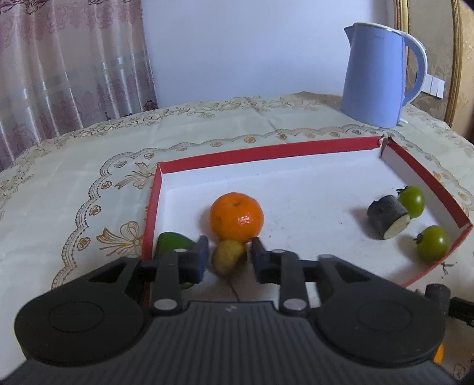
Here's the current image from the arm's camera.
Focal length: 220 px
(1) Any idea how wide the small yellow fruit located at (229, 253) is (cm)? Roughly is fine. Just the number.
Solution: 3
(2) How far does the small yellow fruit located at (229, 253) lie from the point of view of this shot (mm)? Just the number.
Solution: 148
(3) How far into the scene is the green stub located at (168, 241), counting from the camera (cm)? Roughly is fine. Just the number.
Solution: 15
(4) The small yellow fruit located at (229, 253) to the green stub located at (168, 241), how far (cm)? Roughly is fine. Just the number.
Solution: 4
